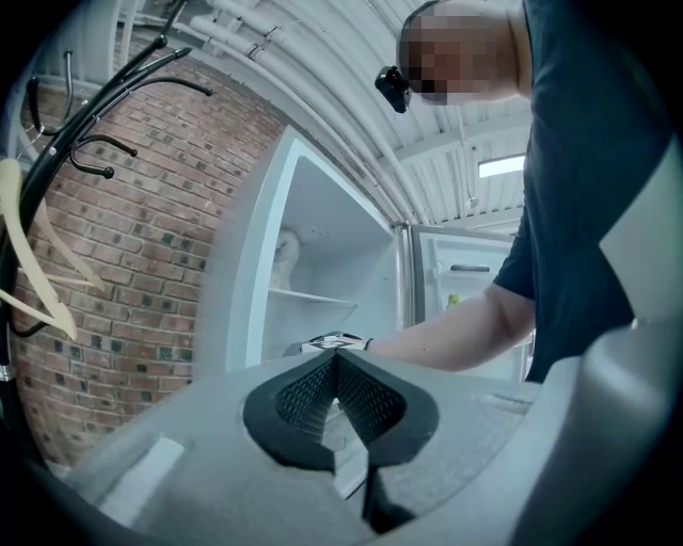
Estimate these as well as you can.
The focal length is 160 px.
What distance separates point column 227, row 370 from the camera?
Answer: about 132 mm
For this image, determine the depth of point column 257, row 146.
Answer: about 733 mm
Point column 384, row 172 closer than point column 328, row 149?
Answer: no
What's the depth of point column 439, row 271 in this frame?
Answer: about 439 mm
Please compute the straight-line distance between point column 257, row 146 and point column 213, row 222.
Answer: about 548 mm
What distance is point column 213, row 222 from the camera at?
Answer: about 565 mm
